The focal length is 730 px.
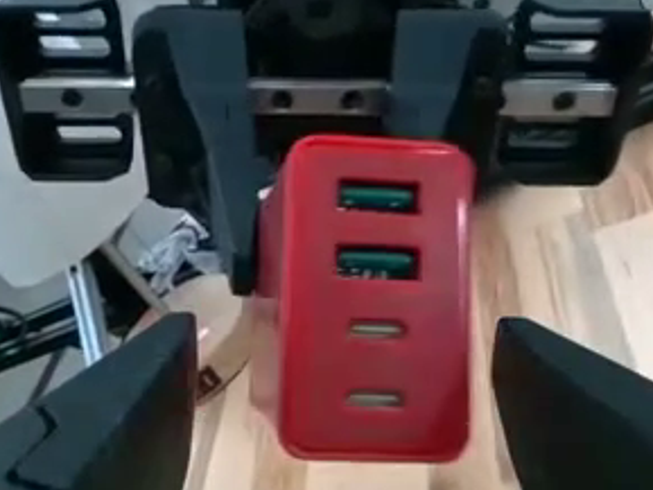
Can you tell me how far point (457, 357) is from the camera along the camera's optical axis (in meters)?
0.102

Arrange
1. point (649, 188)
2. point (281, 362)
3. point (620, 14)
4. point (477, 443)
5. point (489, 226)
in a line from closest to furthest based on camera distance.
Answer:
point (281, 362)
point (620, 14)
point (477, 443)
point (649, 188)
point (489, 226)

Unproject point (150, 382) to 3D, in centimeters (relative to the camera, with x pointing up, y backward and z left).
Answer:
(-1.5, -8.0, 1.9)

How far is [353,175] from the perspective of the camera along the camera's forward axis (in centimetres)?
10.3

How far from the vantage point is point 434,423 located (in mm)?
102

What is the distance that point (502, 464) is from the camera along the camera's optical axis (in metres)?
0.439

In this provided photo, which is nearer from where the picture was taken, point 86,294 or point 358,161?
point 358,161

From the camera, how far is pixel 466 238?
104 mm

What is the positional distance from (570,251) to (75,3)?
428mm

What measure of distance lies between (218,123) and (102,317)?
0.606m

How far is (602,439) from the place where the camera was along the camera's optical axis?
3.11 inches

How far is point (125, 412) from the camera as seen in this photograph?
73 millimetres

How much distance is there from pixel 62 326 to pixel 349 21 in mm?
733

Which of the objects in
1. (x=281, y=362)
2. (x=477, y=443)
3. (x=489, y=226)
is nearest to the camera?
(x=281, y=362)

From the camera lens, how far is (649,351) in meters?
0.446

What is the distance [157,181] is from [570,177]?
126mm

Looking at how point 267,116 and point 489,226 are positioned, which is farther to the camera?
point 489,226

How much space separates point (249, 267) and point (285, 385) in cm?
4.7

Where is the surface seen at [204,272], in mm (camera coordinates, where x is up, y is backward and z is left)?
(-27, -729, 123)

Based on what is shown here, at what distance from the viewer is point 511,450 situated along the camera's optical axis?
10.2 centimetres

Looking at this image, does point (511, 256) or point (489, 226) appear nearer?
point (511, 256)

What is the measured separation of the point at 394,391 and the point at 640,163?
53.1 centimetres

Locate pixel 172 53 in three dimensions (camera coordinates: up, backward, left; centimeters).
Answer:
(4.9, -18.3, 3.9)
